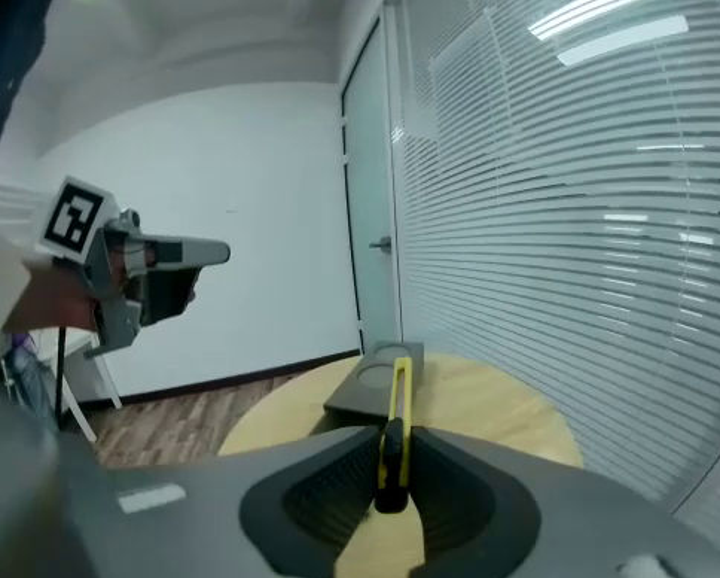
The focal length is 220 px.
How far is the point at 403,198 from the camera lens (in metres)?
0.91

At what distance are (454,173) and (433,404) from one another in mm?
635

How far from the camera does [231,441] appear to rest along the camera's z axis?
1.112ft

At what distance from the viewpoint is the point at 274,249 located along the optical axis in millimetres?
1786

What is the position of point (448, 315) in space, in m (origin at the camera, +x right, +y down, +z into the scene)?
(0.300, 0.085, 0.719)

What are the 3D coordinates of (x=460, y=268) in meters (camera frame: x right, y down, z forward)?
(0.302, -0.067, 0.639)

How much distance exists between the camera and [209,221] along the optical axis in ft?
5.35

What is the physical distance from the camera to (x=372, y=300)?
5.127 ft

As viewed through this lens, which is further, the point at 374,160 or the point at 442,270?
the point at 374,160

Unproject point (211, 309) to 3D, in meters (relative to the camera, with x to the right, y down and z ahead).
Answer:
(-1.232, 0.138, 1.738)

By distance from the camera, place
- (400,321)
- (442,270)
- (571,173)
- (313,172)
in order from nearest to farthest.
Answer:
(571,173), (442,270), (400,321), (313,172)

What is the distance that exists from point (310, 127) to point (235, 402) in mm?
2270

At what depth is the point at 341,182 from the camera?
1806mm

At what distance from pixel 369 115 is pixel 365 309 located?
132.8 centimetres

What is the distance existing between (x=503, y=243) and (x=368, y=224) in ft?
3.41

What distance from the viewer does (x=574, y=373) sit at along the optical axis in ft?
1.01

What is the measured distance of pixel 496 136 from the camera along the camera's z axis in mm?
444

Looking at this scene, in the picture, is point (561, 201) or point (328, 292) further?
point (328, 292)

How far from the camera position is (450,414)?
33.7 centimetres

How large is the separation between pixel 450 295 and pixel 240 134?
1.97 meters

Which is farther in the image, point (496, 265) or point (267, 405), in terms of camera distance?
point (496, 265)

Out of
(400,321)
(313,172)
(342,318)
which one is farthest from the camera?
(342,318)

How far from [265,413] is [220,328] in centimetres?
167.3
